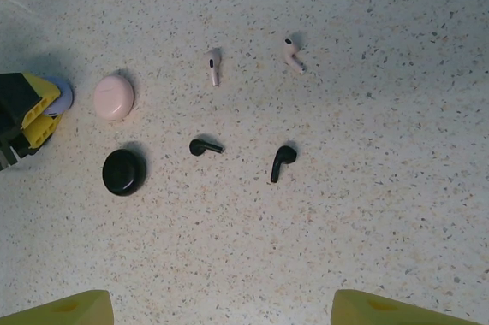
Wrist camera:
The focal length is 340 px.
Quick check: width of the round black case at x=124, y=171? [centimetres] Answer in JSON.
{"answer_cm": 4.7}

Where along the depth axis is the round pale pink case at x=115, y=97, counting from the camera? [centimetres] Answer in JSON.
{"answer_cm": 34.8}

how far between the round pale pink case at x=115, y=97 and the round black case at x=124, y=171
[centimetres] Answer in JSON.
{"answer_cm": 8.0}

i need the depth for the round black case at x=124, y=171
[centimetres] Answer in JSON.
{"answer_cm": 33.6}

